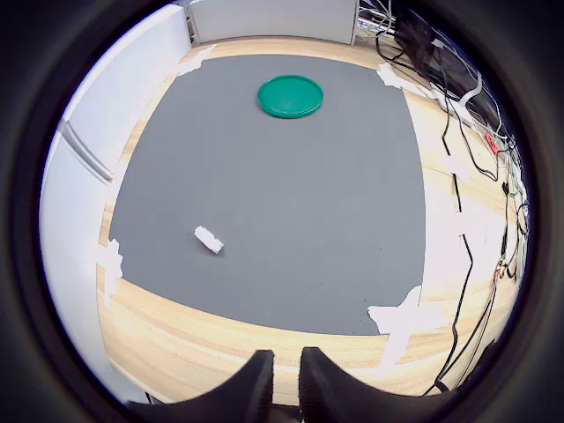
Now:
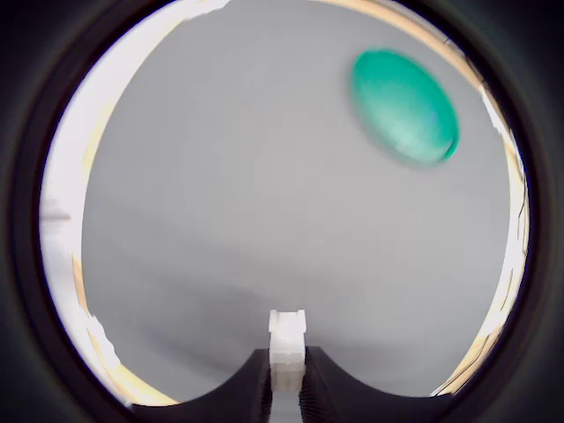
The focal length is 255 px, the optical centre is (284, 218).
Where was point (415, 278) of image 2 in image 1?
[305, 162]
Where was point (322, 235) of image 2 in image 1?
[250, 148]
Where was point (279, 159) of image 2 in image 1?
[232, 126]
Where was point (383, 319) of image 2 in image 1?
[291, 184]
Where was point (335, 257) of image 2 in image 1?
[257, 156]
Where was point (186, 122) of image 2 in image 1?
[193, 120]
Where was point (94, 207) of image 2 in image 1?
[137, 165]
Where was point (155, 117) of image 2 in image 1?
[178, 120]
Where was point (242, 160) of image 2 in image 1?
[217, 129]
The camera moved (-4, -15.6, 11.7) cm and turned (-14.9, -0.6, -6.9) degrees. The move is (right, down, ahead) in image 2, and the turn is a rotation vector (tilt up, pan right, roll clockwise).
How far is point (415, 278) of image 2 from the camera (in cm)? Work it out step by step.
In image 1: (305, 162)
Lens distortion: too large to triangulate
Depth by eye ≈ 11.9 cm
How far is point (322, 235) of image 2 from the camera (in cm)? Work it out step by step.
In image 1: (250, 148)
Lens distortion: small
Without the rotation = (250, 148) rotated by (14.9, 0.6, 6.9) degrees = (263, 66)
Shift in y = 66 − 235 = -169 px
Pixels from centre = 66 − 218 = -152 px
Depth = (focal length × move down − pixels from centre × move ahead) / shift = (255 × (-15.6) − (-152) × 11.7) / (-169) = (-3978 − (-1778.4)) / (-169) = -2199.6 / (-169) = 13.0 cm
